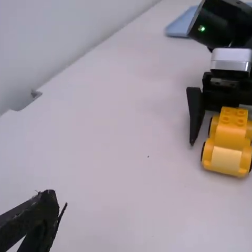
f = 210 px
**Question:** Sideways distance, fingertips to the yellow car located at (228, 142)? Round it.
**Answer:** 8 cm right

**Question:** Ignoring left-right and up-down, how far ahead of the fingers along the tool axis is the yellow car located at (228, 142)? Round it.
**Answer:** 14 cm

